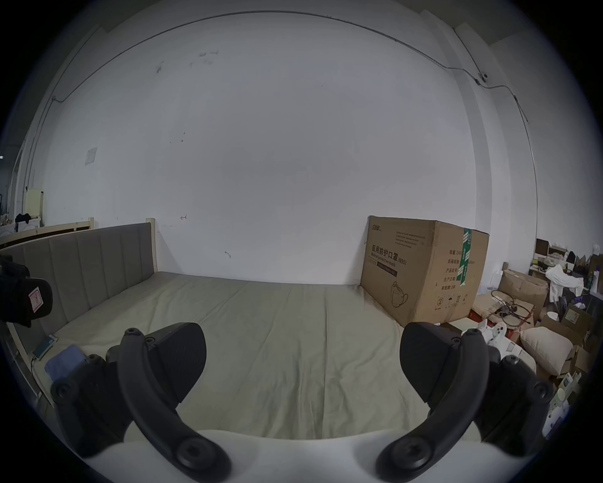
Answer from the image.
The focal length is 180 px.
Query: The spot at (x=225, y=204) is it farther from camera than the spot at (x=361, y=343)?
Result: Yep
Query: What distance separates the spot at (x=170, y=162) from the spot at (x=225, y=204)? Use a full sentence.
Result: As the crow flies, the spot at (x=170, y=162) to the spot at (x=225, y=204) is 558 mm.
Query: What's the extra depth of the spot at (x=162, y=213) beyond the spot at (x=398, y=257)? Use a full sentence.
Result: With the spot at (x=398, y=257) set to zero depth, the spot at (x=162, y=213) sits at 173 mm.
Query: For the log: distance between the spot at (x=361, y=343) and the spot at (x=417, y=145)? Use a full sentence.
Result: As the crow flies, the spot at (x=361, y=343) to the spot at (x=417, y=145) is 1487 mm.
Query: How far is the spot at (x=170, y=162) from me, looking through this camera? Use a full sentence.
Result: From the lens, the spot at (x=170, y=162) is about 956 mm away.
